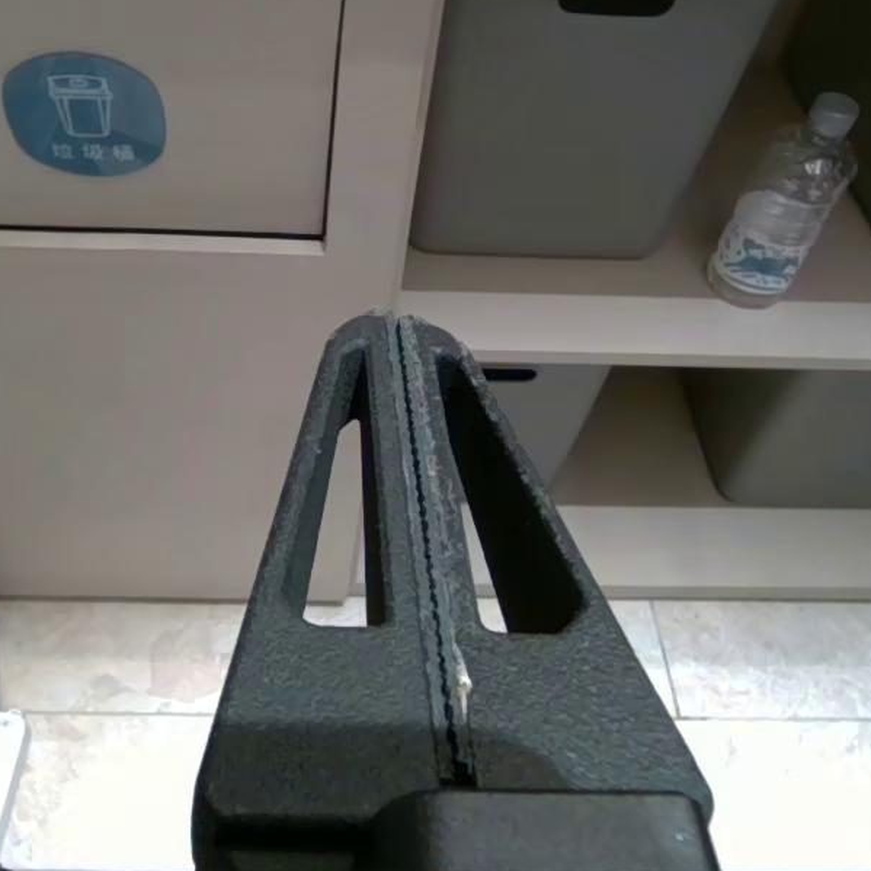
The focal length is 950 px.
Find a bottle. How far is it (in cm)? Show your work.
Pixel: (806, 172)
Edges: (728, 302), (847, 98)
Span in pixels = √((847 - 728)² + (302 - 98)²) = 236 px
True span ≈ 19.2 cm
Depth = focal length × true span / span in pixels = 950 × 19.2 / 236 = 77.3 cm
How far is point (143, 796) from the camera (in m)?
1.00
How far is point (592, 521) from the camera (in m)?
1.18
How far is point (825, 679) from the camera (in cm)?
110.9
